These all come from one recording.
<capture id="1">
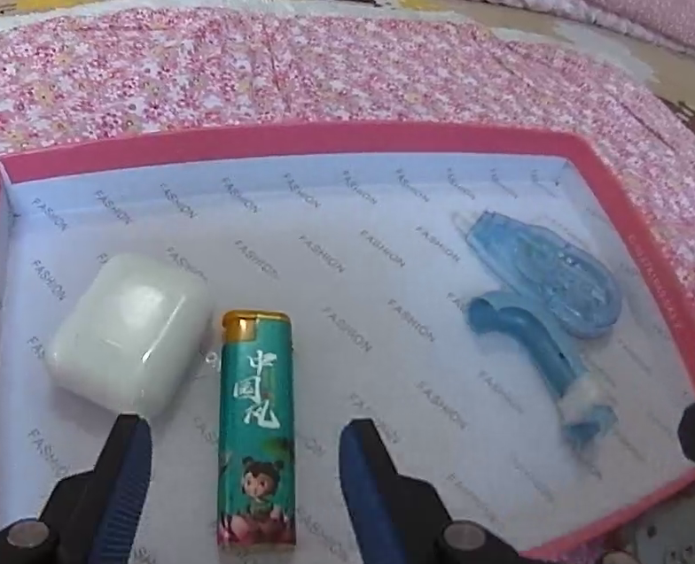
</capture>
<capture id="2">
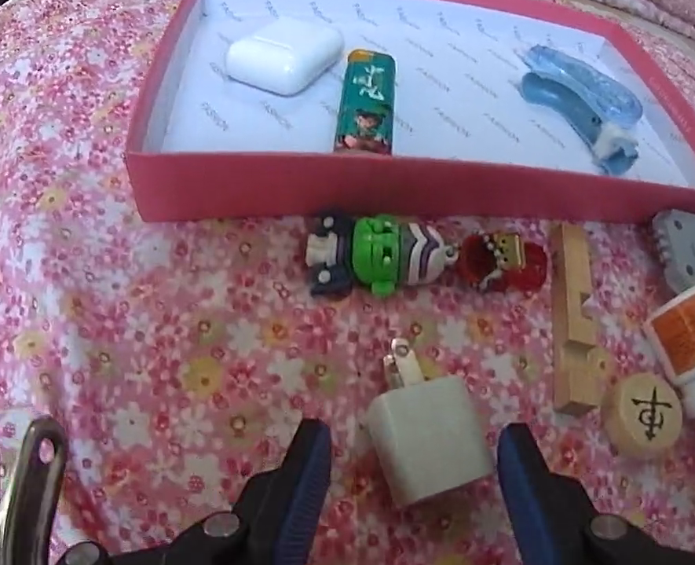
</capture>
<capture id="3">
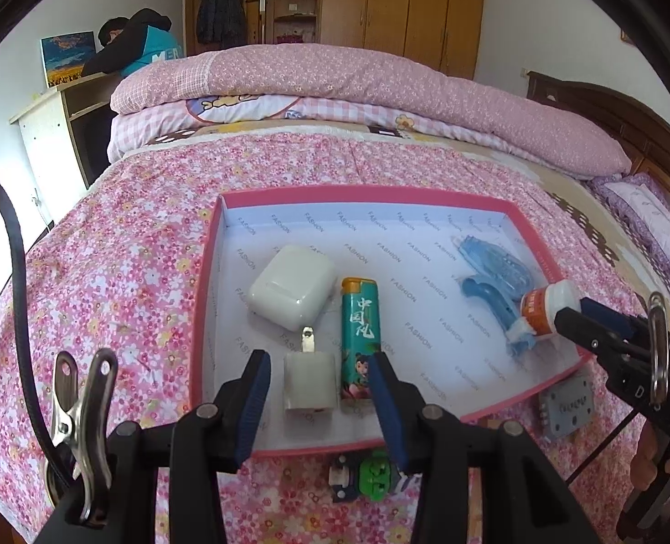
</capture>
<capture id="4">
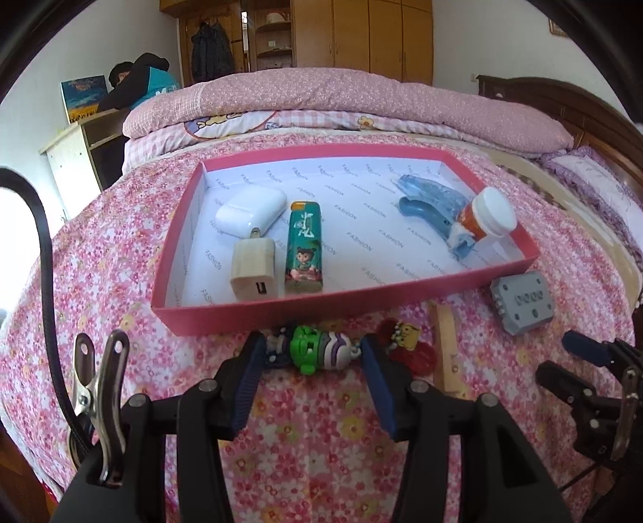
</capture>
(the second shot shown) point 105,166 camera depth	17.6 cm.
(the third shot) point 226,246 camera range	19.7 cm.
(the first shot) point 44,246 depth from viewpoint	18.9 cm.
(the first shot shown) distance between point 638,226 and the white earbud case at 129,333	22.7 cm.
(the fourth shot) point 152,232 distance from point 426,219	24.6 cm.
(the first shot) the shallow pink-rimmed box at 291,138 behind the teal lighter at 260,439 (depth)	6.3 cm.
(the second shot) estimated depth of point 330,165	14.7 cm.
